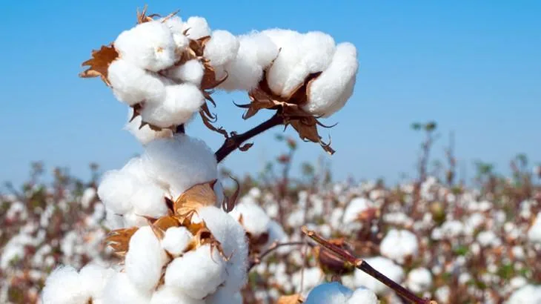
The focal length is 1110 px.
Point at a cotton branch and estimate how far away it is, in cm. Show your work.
Position in the image: (246, 136)
Edge pixels: (214, 154), (281, 116)
Size in pixels = sqrt((281 - 214)^2 + (154 - 116)^2) = 77 px
Actual size ≈ 5.1 cm
Distance = focal length * actual size / size in pixels = 1110 * 5.1 / 77 = 73.5 cm
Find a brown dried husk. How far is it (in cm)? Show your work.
Position in the image: (288, 109)
Edge pixels: (253, 89), (334, 151)
Size in pixels = sqrt((334 - 253)^2 + (151 - 89)^2) = 102 px
Actual size ≈ 6.9 cm
Distance = focal length * actual size / size in pixels = 1110 * 6.9 / 102 = 75.1 cm
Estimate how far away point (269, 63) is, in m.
0.730
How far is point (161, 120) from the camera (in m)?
0.664
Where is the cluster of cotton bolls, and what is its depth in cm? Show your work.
Position in the image: (222, 64)
Edge pixels: (102, 75), (358, 64)
Size in pixels = sqrt((358 - 102)^2 + (75 - 64)^2) = 256 px
Actual size ≈ 15.9 cm
Distance = focal length * actual size / size in pixels = 1110 * 15.9 / 256 = 68.9 cm
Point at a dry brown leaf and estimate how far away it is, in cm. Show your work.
Position in the image: (195, 199)
Edge pixels: (175, 213), (216, 182)
Size in pixels = sqrt((216 - 175)^2 + (213 - 182)^2) = 51 px
Actual size ≈ 3.1 cm
Distance = focal length * actual size / size in pixels = 1110 * 3.1 / 51 = 67.5 cm
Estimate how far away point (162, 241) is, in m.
0.654
